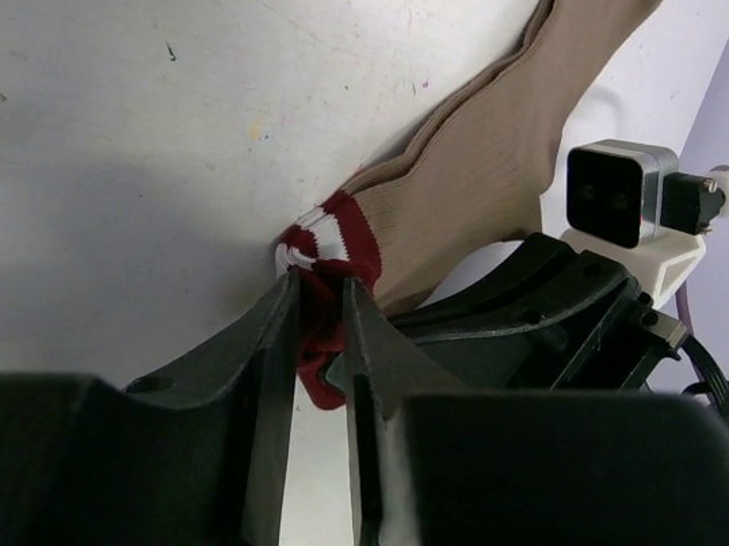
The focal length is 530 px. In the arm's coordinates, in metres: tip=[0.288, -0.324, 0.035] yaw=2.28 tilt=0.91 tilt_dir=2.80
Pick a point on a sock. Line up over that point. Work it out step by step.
Sock: at (462, 190)
Spot straight below the gripper: (273, 261)
Gap right in the image: about 0.100 m
Gap up in the image: about -0.006 m (as if seen from straight overhead; perspective puts the point's pixel above the landing spot)
Image right, in the arm's axes = (cos(yaw), sin(yaw)) = (cos(2.28), sin(2.28)) = (-0.651, 0.759)
Image up, in the arm's axes = (-sin(yaw), cos(yaw)) = (-0.759, -0.651)
Move = gap right * image right + gap up * image up = 0.100 * (-0.651, 0.759) + (-0.006) * (-0.759, -0.651) = (-0.061, 0.080) m
Target = tip + move = (0.288, -0.324) + (-0.061, 0.080) = (0.227, -0.244) m
Length of the move = sqrt((-0.061)^2 + 0.080^2) = 0.101 m
Already lined up (within 0.02 m)? 0.101 >= 0.02, so no
